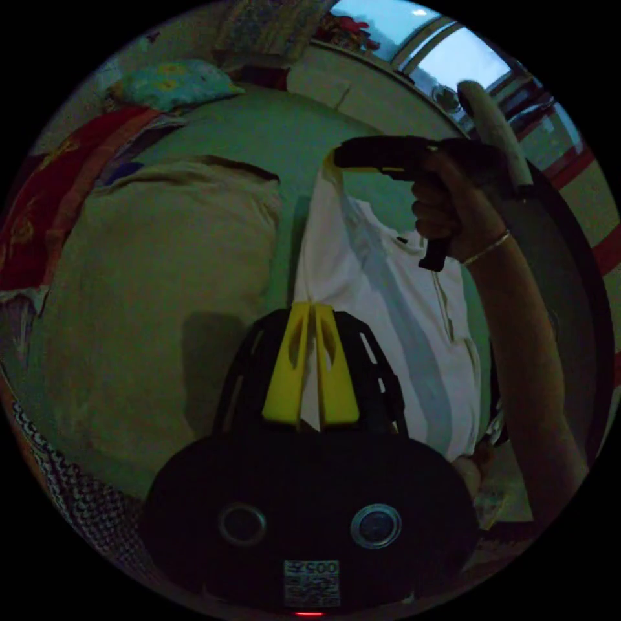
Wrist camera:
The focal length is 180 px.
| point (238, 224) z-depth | 20.8 cm |
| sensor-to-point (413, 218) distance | 51.0 cm |
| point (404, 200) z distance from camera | 53.9 cm |
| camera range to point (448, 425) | 32.0 cm |
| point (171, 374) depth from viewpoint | 14.9 cm |
